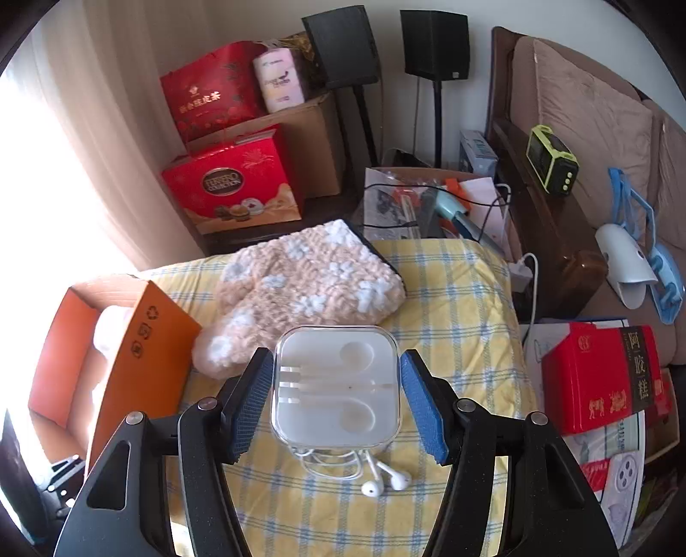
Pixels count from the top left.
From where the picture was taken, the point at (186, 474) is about 0.04 meters away.
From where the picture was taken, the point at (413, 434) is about 0.18 meters away.
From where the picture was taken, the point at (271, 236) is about 0.65 meters away.
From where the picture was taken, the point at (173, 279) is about 0.34 meters away.
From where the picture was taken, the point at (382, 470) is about 0.17 meters away.
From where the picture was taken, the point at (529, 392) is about 0.18 meters away.
